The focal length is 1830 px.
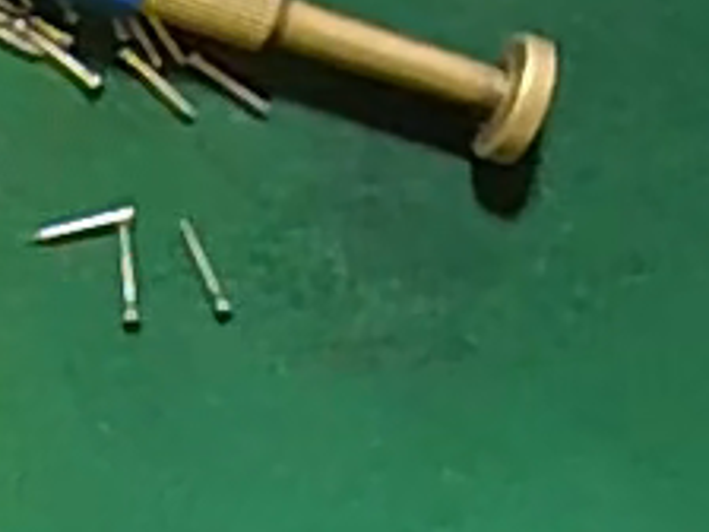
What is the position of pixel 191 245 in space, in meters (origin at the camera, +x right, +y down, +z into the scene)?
(-0.020, -0.002, 0.222)

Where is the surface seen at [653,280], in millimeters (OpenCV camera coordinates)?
(37, 2, 237)

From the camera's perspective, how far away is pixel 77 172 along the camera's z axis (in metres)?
0.219

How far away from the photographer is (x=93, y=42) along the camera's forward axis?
22.0 cm

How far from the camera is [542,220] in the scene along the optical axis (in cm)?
23.5

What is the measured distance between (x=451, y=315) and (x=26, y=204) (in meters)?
0.054

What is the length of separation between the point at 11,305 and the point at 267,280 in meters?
0.032

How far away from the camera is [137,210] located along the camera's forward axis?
22.1cm

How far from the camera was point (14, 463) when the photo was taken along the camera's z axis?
0.709 feet

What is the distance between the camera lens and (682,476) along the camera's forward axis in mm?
236

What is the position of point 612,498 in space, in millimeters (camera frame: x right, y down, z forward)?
(31, 29, 234)

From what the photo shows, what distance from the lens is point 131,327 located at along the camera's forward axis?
8.68 inches

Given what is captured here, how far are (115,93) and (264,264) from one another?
28 mm

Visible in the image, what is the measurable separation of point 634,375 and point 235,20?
0.068m

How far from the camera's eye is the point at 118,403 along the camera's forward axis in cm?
21.9

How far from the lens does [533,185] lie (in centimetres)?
23.5
